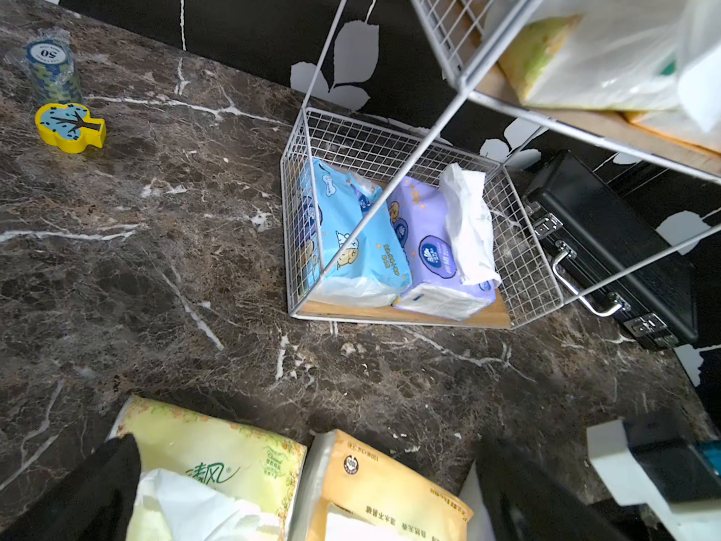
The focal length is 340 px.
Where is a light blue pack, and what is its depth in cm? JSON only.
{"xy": [368, 278], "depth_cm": 30.1}
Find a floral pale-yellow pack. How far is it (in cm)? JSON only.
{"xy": [248, 462], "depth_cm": 20.9}
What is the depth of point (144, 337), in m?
0.275
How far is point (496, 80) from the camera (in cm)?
14.6
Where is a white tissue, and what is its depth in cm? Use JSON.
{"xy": [461, 185], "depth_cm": 35.7}
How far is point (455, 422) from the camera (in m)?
0.345
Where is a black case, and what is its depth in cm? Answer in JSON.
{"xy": [591, 222], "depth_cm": 53.3}
